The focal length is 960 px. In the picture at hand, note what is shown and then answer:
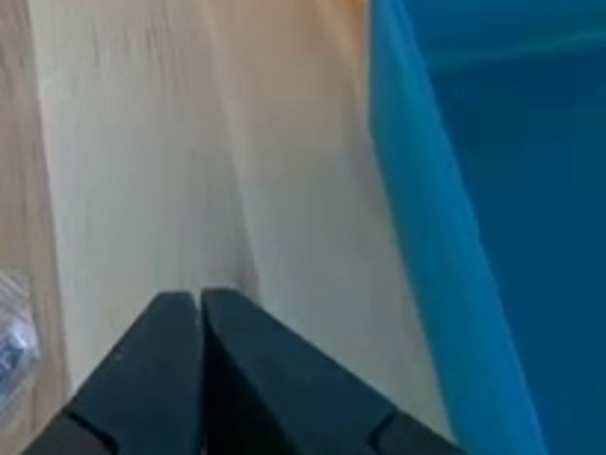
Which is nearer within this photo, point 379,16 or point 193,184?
point 379,16

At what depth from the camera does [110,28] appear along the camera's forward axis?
0.236 meters

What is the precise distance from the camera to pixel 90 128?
225 millimetres

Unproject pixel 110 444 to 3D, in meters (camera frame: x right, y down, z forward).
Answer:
(-0.014, 0.015, 0.068)

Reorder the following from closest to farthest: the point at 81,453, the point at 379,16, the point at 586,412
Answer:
the point at 81,453, the point at 379,16, the point at 586,412

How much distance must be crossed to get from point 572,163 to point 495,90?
2.4cm

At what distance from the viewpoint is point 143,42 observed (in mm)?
235

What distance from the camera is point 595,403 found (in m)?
0.210

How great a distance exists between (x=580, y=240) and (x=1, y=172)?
13.1cm

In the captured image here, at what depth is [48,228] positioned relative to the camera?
215 millimetres

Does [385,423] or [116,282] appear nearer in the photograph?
[385,423]

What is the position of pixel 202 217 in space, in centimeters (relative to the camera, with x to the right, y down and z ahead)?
(-2.3, -0.2, 21.9)

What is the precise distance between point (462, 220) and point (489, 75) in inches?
3.64

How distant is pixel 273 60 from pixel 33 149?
62 mm

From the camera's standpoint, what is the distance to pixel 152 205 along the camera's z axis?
0.719 ft

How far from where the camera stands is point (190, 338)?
0.297 ft

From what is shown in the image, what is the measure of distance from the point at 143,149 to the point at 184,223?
2.1 centimetres

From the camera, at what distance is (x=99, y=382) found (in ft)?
0.260

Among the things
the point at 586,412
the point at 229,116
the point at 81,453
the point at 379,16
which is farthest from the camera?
the point at 229,116

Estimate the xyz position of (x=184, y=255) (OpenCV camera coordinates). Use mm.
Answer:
(-27, 6, 216)

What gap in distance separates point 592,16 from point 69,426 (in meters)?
0.194

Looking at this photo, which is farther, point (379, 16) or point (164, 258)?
point (164, 258)

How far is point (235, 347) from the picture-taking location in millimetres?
89
